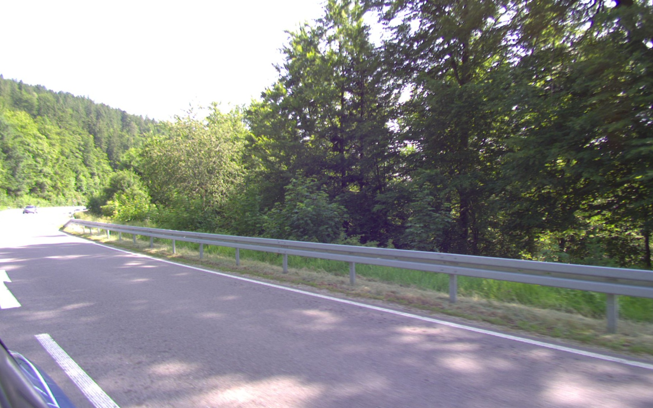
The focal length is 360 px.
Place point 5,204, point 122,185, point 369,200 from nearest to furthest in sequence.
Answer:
1. point 369,200
2. point 122,185
3. point 5,204

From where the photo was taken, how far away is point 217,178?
42.7 metres

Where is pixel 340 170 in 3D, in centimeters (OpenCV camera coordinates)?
(105, -238, 2605)

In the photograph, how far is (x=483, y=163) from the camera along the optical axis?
18525 millimetres

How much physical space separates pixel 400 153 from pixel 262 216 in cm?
906

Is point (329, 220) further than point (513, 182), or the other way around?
point (513, 182)

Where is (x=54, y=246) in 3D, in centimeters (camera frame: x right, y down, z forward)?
(-1137, 175, 1503)

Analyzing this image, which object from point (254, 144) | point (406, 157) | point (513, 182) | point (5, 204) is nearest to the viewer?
point (513, 182)

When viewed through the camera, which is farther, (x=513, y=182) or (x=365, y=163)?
(x=365, y=163)

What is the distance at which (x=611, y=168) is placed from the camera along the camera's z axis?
10.7 m

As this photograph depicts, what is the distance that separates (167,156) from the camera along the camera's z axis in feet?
119

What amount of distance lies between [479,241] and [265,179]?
16.5m

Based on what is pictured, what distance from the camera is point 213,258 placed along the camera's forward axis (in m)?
11.2

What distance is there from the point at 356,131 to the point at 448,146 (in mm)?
5631

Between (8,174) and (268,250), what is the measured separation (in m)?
89.7

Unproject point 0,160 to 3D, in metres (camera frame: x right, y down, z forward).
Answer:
(-63.65, -8.21, 70.11)

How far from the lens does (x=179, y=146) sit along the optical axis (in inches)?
1580

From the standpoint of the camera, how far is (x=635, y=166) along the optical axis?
411 inches

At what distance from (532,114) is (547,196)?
124 inches

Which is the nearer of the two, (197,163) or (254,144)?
(197,163)

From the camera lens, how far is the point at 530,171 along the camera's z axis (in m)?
12.2

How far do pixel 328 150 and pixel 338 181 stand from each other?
2.70m

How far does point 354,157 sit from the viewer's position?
979 inches
